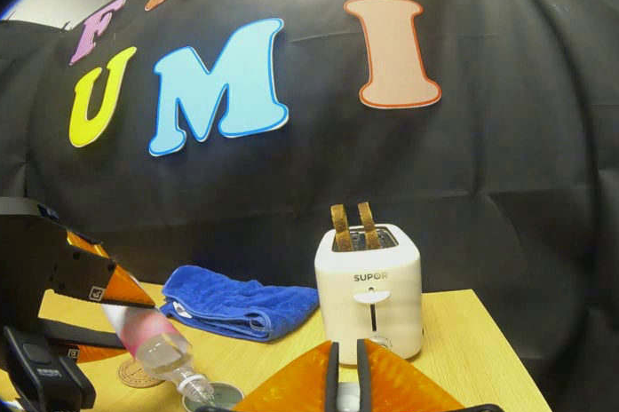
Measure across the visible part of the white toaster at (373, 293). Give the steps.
Actual size: about 11.3 cm
Opposite edges: (319, 299), (420, 288)
Size in the image = sqrt((420 - 319)^2 + (299 - 288)^2) = 102 px
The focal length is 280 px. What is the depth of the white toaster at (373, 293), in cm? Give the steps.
Distance from the camera = focal length * actual size / size in the image = 280 * 11.3 / 102 = 31.0 cm
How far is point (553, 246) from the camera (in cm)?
41.1
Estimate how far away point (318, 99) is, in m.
0.482
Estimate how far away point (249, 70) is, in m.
0.472
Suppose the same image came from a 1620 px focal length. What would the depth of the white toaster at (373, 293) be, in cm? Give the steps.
Distance from the camera = focal length * actual size / size in the image = 1620 * 11.3 / 102 = 179.5 cm
